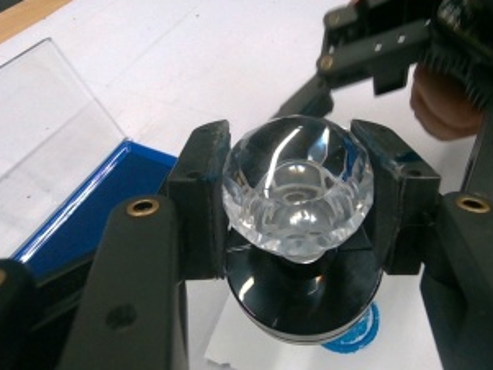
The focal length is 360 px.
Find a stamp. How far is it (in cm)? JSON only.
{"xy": [297, 223], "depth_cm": 8.4}
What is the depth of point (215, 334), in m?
0.197
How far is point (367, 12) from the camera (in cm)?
16.3
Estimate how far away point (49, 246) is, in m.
0.212
